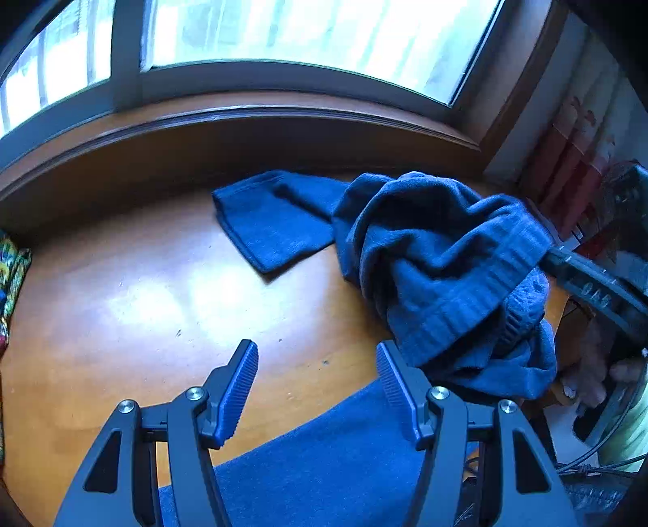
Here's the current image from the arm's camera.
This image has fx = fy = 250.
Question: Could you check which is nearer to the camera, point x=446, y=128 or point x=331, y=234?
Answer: point x=331, y=234

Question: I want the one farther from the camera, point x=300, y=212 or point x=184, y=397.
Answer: point x=300, y=212

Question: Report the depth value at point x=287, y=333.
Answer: 18 centimeters

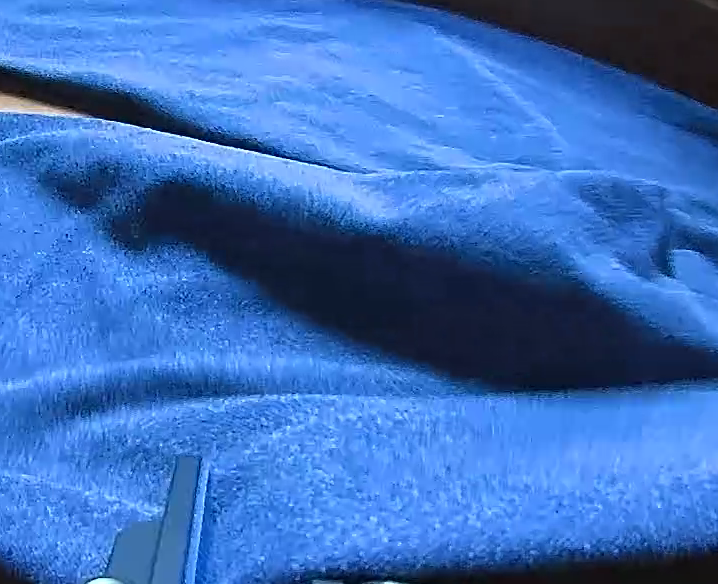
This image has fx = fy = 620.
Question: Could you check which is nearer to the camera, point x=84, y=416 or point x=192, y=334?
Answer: point x=84, y=416

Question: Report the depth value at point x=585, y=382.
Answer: 17 centimeters

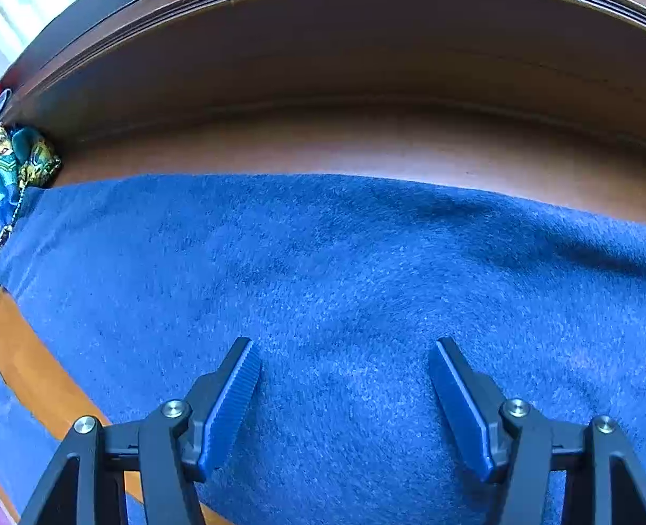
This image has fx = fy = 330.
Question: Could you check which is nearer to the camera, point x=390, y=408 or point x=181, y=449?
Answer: point x=181, y=449

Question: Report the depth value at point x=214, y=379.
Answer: 10 centimeters

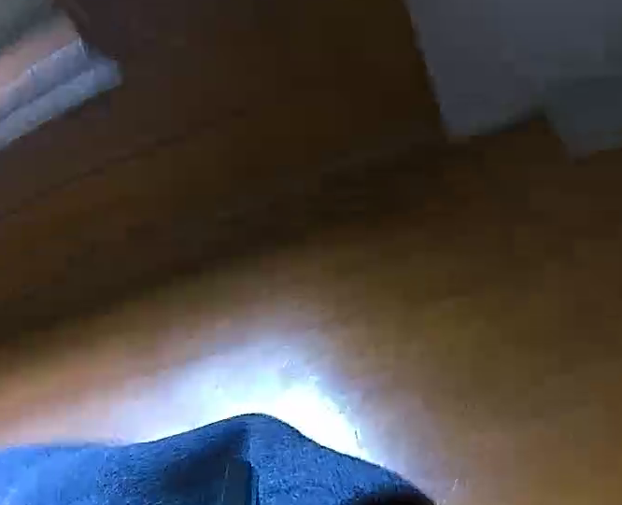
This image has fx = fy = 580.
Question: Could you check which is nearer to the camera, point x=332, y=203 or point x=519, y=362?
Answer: point x=519, y=362

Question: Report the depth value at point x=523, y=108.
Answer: 27 centimeters

